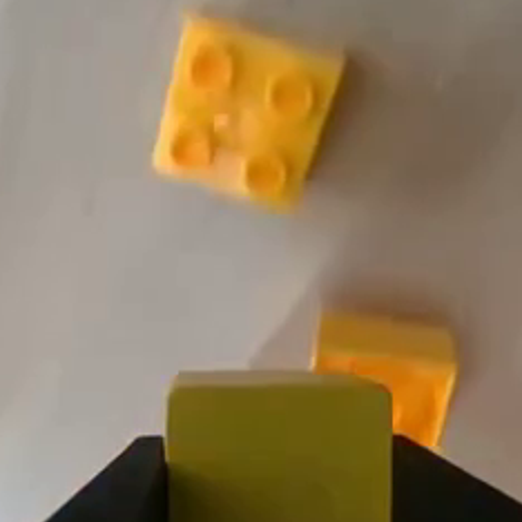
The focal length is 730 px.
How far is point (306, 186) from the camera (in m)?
0.17
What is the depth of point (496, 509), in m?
0.08
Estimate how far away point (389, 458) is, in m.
0.09
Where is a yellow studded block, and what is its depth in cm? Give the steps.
Location: (250, 83)
Opposite edges: (223, 191), (266, 36)
Size in the image = sqrt((266 - 223)^2 + (191 - 36)^2) = 161 px
True size ≈ 3.2 cm
Distance = focal length * true size / size in the image = 730 * 3.2 / 161 = 14.5 cm
